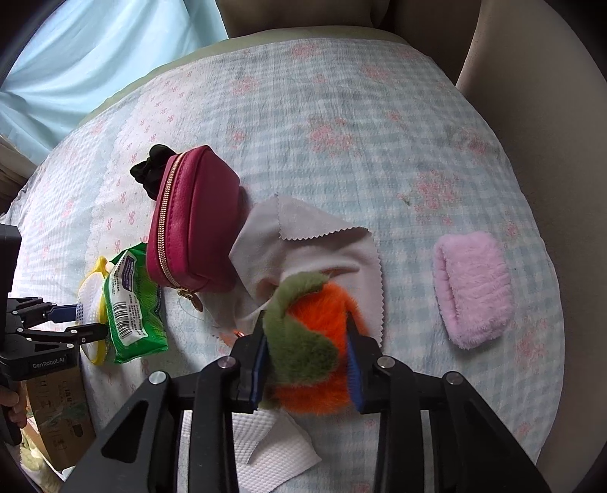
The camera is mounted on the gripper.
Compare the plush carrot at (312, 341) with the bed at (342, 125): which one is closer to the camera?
the plush carrot
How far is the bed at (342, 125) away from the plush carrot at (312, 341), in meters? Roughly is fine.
0.20 m
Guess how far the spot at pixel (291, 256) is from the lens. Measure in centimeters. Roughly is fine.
16 cm
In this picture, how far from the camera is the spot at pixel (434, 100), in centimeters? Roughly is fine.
20 cm
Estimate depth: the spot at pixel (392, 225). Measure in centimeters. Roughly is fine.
17 cm
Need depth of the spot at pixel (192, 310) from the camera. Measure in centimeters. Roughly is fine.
17 cm
